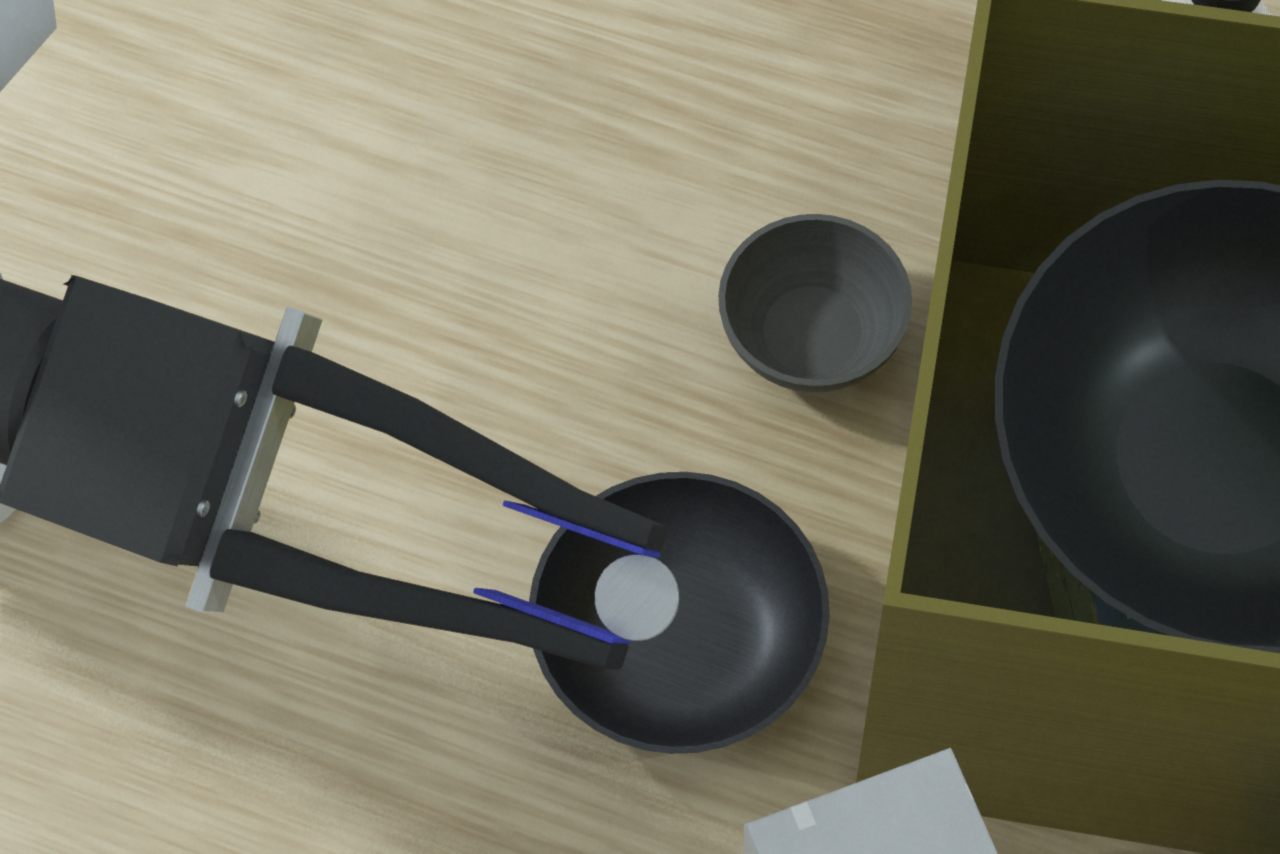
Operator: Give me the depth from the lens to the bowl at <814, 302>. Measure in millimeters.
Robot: About 1213 millimeters.
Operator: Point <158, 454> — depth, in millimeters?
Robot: About 787 millimeters from the camera.
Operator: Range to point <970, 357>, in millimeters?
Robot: I'd estimate 1201 millimeters.
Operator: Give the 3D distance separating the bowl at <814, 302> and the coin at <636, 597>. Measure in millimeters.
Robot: 460 millimeters
